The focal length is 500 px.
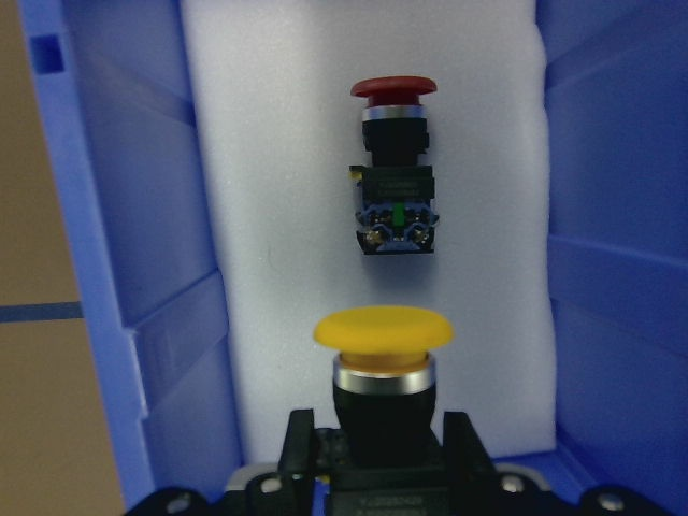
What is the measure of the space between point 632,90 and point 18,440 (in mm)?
365

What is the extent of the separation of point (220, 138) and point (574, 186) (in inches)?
6.71

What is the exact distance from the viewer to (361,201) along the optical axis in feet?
0.76

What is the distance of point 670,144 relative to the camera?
163 mm

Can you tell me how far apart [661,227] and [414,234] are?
0.316ft

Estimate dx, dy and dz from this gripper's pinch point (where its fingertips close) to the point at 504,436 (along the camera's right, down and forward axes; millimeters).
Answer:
(73, 39, 110)

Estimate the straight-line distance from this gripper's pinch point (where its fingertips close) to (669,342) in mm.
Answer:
103

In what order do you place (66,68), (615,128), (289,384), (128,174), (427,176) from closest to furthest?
(66,68)
(128,174)
(615,128)
(427,176)
(289,384)

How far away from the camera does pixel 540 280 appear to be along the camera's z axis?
0.851 feet

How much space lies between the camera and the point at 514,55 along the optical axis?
24.4 cm

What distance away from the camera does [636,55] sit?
0.17 metres

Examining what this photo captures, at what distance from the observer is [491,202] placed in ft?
0.83

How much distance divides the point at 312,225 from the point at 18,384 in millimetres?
202

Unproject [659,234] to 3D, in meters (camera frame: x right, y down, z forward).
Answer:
(0.107, -0.009, 0.171)

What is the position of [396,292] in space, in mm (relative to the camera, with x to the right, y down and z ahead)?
(26, 17, 261)

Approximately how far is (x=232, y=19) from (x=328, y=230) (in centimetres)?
11.2

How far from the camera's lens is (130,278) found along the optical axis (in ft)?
0.53

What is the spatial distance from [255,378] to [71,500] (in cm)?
15.2

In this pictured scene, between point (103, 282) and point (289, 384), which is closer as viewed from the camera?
point (103, 282)

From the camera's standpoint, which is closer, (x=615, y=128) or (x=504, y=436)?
(x=615, y=128)

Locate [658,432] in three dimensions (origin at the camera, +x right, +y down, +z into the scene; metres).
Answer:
(0.116, 0.064, 0.184)

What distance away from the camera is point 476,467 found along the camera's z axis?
0.390 feet

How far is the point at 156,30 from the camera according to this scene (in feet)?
0.69

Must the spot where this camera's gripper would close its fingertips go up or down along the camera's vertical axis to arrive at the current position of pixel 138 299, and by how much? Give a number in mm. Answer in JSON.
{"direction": "up", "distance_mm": 44}

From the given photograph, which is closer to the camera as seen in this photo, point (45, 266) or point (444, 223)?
point (444, 223)

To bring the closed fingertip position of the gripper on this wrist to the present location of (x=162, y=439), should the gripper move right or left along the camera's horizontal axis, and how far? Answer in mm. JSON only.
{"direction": "left", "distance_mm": 76}

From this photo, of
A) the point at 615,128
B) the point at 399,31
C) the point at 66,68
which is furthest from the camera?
the point at 399,31
